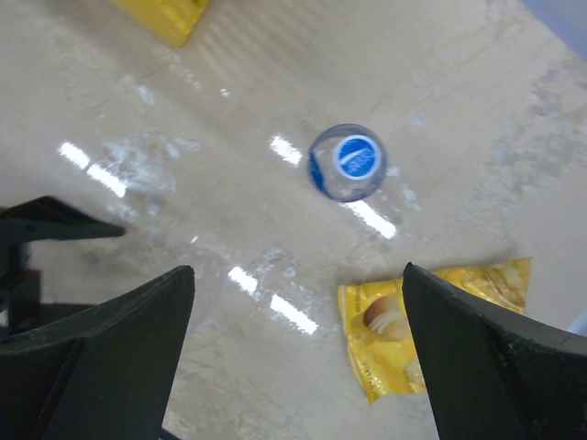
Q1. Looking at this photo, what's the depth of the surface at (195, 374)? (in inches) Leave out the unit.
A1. 18.6

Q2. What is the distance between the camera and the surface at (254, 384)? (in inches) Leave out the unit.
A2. 18.8

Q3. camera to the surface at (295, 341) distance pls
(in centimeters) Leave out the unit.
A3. 47.1

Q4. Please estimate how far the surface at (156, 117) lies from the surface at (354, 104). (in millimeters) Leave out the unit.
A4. 236

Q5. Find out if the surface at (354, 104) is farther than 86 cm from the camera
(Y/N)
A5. N.

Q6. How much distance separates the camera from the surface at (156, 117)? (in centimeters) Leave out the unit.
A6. 42.6

